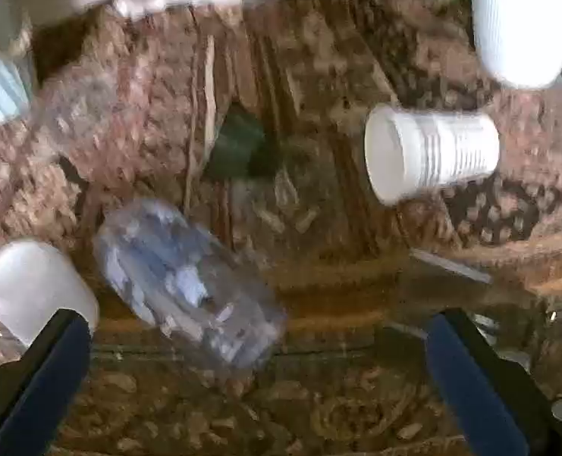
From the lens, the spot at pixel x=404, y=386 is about 27.1 centimetres away.
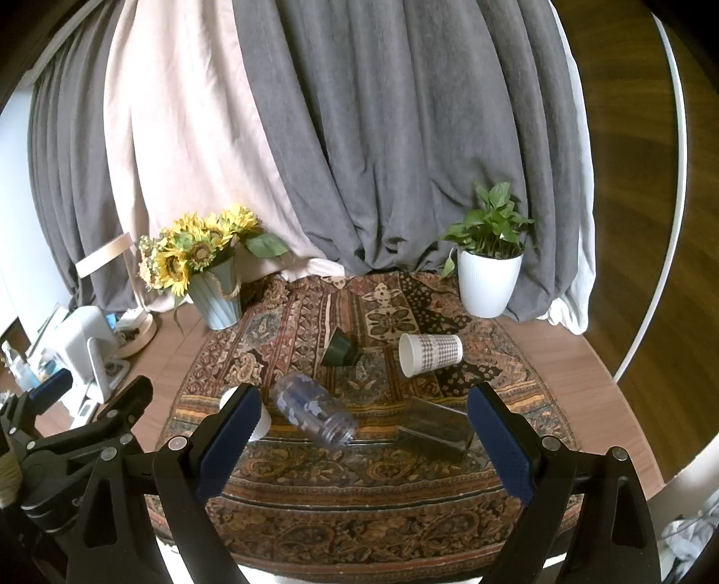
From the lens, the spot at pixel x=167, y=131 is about 43.4 centimetres away.
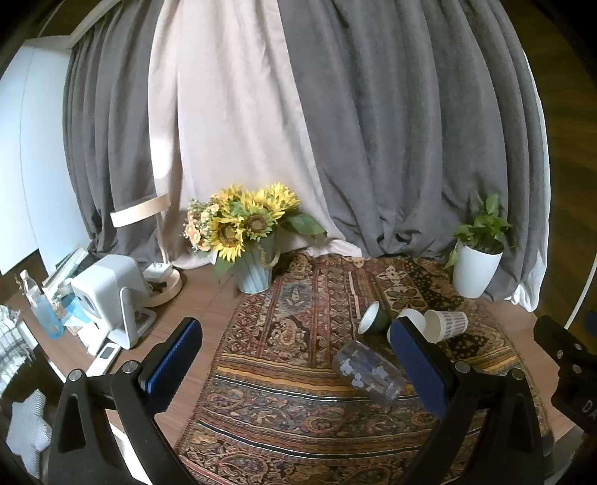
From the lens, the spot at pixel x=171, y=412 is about 28.4 centimetres away.
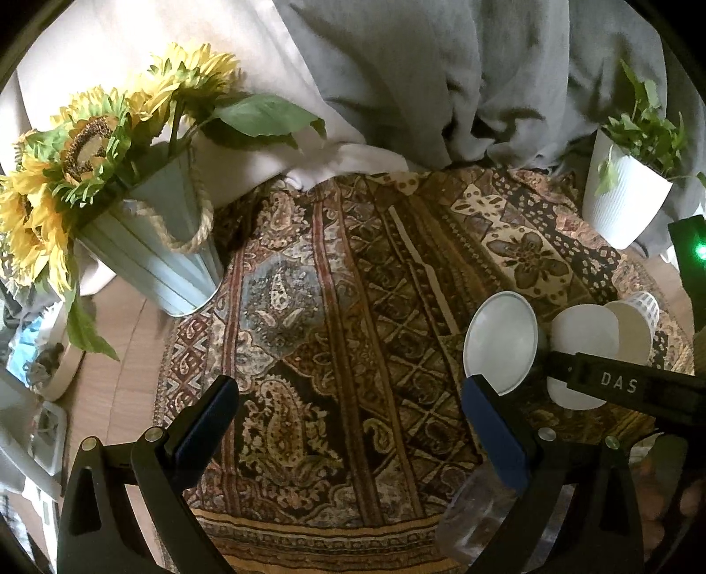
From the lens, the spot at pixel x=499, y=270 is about 25.7 centimetres away.
